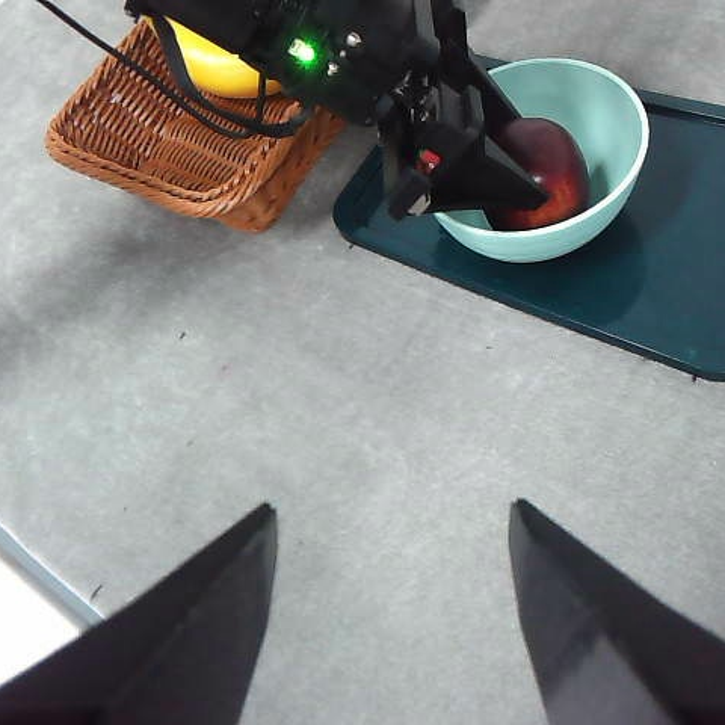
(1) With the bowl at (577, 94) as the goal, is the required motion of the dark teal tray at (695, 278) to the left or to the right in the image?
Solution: left
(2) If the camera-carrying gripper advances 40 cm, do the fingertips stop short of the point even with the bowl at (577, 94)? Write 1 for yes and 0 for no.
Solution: 0
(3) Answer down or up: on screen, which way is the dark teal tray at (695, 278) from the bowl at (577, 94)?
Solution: down
